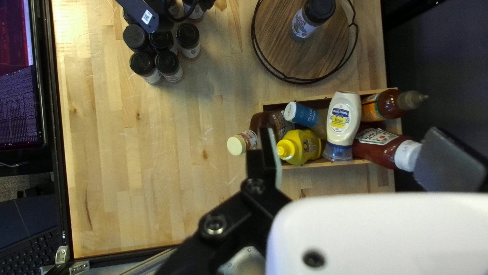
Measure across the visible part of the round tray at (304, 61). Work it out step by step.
True span ≈ 25.2 cm
Opposite edges: (252, 42), (356, 42)
Span in pixels = 356 - 252 = 104 px
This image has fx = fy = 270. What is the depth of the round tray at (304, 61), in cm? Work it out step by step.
Distance from the camera = focal length * true span / span in pixels = 270 * 25.2 / 104 = 65.4 cm
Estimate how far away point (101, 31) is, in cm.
59.5
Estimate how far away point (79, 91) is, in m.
0.590
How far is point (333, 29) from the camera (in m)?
0.624
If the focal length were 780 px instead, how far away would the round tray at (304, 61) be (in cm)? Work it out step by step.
Distance from the camera = focal length * true span / span in pixels = 780 * 25.2 / 104 = 189.0 cm
